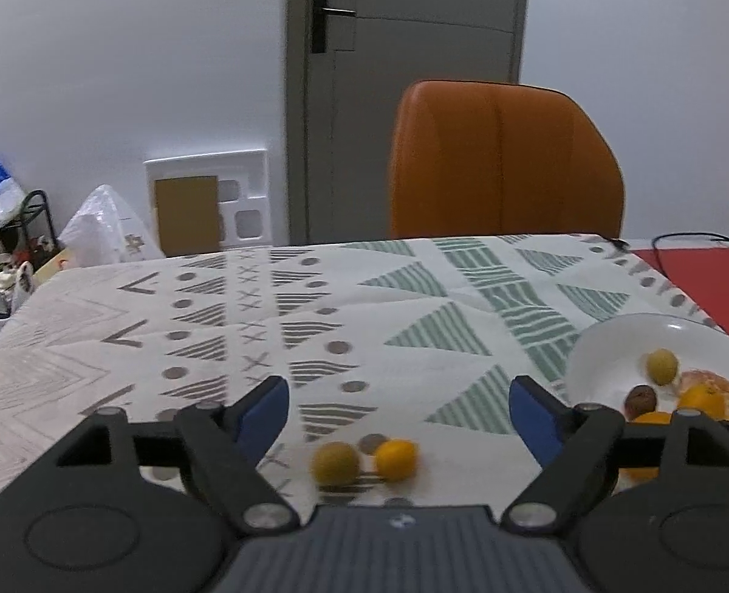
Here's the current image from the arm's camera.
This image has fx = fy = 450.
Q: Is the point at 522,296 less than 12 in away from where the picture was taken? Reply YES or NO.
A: NO
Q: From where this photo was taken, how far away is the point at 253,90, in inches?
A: approx. 57.2 in
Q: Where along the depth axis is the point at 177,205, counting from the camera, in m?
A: approx. 1.559 m
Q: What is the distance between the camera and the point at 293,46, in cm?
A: approx. 139.6 cm
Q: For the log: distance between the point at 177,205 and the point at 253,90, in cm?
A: approx. 50.0 cm
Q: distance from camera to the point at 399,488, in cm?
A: approx. 24.0 cm
